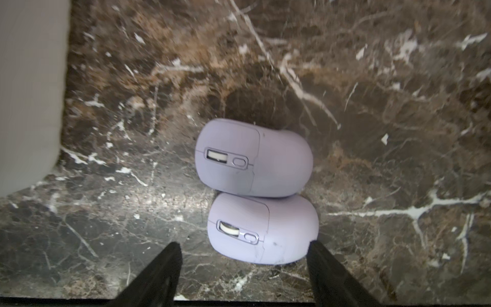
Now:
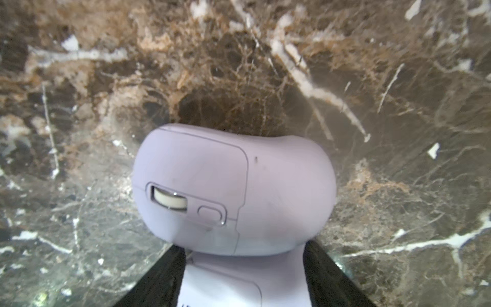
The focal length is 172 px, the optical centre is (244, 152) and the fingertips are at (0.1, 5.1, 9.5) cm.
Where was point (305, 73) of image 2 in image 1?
[299, 85]
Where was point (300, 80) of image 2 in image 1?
[296, 88]
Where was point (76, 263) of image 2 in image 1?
[148, 194]
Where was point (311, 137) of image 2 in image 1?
[303, 123]
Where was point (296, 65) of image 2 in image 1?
[293, 80]
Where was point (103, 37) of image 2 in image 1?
[193, 60]
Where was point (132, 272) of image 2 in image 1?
[180, 206]
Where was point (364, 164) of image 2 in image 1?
[338, 144]
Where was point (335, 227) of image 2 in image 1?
[320, 189]
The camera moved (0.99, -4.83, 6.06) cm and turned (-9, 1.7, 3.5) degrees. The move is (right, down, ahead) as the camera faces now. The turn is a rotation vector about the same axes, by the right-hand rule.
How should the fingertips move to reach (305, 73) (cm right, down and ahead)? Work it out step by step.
Same point in image 1: (299, 85)
Lens distortion: small, but non-square pixels can throw off triangulation
Estimated depth ≈ 9.5 cm
Right of the camera ≈ 3.4 cm
Down from the camera ≈ -4.1 cm
Offset = (right, down, depth) - fingertips = (3.4, -4.1, 9.5) - (0.1, 5.1, 9.5) = (3.3, -9.2, 0.0) cm
Between the fingers? no
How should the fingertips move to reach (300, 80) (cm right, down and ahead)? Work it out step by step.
Same point in image 1: (296, 88)
Lens distortion: small, but non-square pixels can throw off triangulation
Estimated depth ≈ 9.6 cm
Right of the camera ≈ 3.1 cm
Down from the camera ≈ -3.7 cm
Offset = (right, down, depth) - fingertips = (3.1, -3.7, 9.6) - (0.1, 5.1, 9.5) = (3.0, -8.8, 0.1) cm
Between the fingers? no
